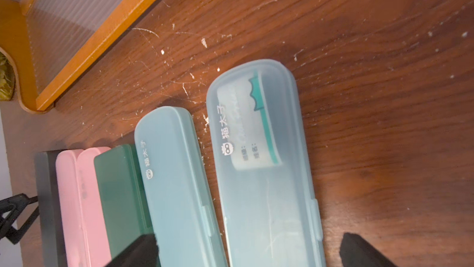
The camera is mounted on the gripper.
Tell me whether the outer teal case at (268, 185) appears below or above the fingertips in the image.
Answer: In the image, the outer teal case at (268, 185) is above the fingertips.
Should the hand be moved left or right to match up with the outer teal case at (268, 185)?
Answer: Right, that's it.
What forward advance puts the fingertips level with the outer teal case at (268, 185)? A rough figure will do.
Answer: 5 centimetres forward.
